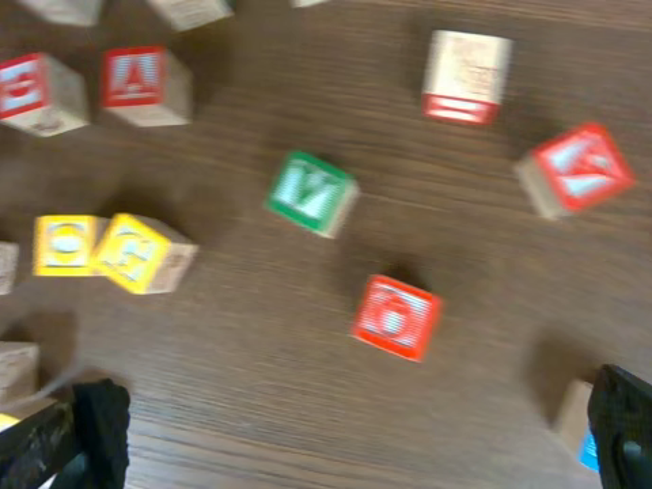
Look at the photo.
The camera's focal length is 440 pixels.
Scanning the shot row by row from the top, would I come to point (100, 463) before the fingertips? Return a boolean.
False

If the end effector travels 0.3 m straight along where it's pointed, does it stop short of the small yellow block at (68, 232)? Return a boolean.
False

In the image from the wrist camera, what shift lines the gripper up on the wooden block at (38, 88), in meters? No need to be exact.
Left: 0.16 m, up: 0.05 m

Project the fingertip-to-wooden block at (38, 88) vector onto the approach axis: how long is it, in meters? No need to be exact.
0.17 m

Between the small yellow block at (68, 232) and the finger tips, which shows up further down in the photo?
The finger tips

